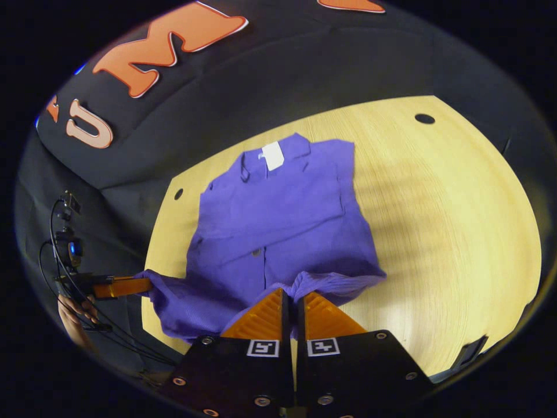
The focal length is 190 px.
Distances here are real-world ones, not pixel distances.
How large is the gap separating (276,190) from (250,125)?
0.29 metres

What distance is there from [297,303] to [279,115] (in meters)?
0.52

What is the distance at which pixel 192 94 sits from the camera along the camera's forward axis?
0.34 m

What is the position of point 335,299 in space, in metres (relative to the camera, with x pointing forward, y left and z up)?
(0.137, -0.048, -0.088)

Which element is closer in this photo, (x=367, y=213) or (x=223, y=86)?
(x=367, y=213)

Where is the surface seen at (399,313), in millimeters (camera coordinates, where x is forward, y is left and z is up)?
(167, -156, -154)

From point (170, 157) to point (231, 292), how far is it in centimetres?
58.7

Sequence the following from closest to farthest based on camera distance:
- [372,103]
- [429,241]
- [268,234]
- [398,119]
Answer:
[429,241] < [268,234] < [398,119] < [372,103]

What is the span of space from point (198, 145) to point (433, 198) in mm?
656

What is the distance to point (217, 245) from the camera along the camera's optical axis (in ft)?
1.15

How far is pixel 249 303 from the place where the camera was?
0.826 ft

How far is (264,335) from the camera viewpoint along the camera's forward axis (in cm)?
7.6

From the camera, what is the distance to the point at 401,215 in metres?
0.24

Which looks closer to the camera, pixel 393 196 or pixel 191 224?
pixel 393 196

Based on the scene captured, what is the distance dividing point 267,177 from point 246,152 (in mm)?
157

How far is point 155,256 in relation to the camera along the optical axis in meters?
0.49

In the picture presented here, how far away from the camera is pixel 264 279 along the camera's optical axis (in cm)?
26.4

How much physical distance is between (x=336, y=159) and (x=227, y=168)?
0.33 m

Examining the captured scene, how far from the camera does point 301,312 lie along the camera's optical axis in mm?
99

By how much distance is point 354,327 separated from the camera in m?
0.08

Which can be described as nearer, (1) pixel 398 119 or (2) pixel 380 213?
(2) pixel 380 213

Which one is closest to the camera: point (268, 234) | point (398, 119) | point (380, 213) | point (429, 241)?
point (429, 241)

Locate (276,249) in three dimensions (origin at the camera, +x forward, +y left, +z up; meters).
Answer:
(0.288, 0.003, -0.072)
